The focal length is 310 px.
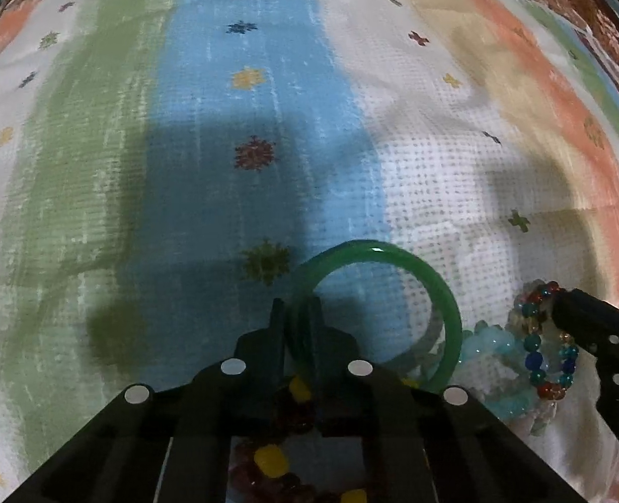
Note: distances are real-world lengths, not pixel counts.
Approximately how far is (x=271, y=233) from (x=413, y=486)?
0.365 feet

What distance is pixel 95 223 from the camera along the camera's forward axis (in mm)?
126

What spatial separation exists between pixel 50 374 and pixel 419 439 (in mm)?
153

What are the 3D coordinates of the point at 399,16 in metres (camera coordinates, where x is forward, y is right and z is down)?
(0.204, 0.082, -0.203)

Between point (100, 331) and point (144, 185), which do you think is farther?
point (144, 185)

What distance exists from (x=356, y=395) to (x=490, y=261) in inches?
4.34

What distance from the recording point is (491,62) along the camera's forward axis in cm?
19.8

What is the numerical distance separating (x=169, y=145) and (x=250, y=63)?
0.249 feet

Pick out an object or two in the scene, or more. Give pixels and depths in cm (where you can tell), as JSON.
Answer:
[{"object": "green bangle", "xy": [436, 283]}, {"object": "striped cloth", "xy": [238, 112], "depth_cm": 15.4}]

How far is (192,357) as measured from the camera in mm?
116

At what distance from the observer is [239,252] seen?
0.131 meters

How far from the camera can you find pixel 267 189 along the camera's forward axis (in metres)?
0.141

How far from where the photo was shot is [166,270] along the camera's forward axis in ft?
0.409

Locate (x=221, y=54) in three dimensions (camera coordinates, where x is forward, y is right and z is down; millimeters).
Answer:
(166, -56, -128)

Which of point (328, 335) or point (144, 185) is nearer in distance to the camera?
point (328, 335)

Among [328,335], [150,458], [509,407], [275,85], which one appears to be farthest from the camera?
[275,85]

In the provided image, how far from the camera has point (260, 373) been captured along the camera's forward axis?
0.264ft

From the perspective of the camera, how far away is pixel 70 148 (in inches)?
5.33
